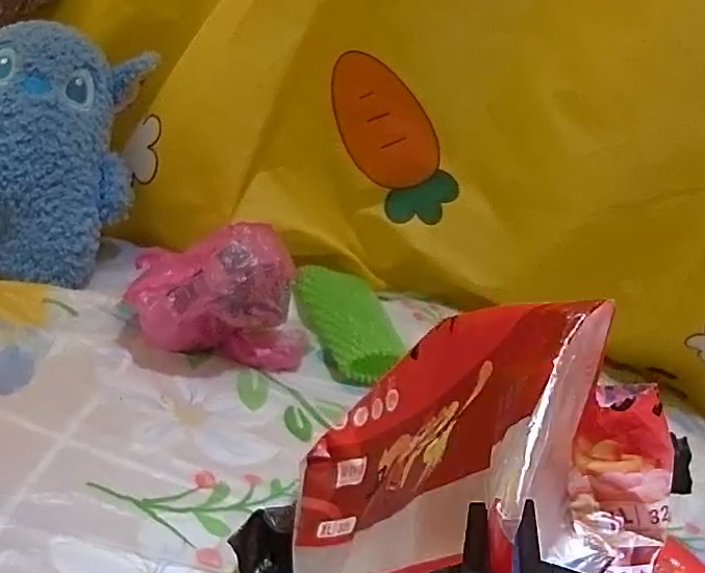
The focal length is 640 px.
| the spot at pixel column 435, row 179 camera depth (m) | 0.568 |
| farther from camera (the spot at pixel column 525, row 437 vs the spot at pixel column 189, row 202) | spot at pixel column 189, row 202 |
| Euclidean the spot at pixel column 525, row 437–the spot at pixel column 577, row 93 (m) | 0.436 |
| the spot at pixel column 117, row 347 camera depth (m) | 0.389 |
| true distance the spot at pixel column 136, row 121 to the spot at pixel column 117, row 347 (m) | 0.203 |
